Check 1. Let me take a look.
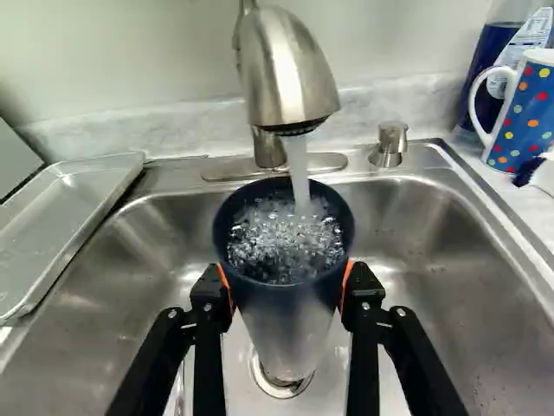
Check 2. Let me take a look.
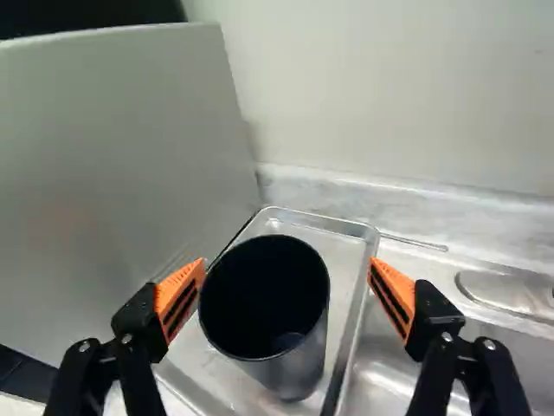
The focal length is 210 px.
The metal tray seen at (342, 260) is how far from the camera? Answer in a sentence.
The camera sees the metal tray seen at (342, 260) at a depth of 0.35 metres.
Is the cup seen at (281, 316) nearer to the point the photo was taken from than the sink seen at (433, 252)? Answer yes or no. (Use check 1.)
Yes.
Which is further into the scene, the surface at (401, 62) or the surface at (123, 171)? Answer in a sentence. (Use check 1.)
Between the surface at (401, 62) and the surface at (123, 171), the one lying at greater depth is the surface at (123, 171).
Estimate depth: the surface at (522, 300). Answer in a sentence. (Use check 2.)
Looking through the camera, the surface at (522, 300) is about 0.26 metres away.
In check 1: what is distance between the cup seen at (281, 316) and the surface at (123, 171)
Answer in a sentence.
From the cup seen at (281, 316) to the surface at (123, 171) it is 0.47 metres.
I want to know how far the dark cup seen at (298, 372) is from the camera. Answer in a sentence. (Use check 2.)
The estimated depth of the dark cup seen at (298, 372) from the camera is 0.14 metres.
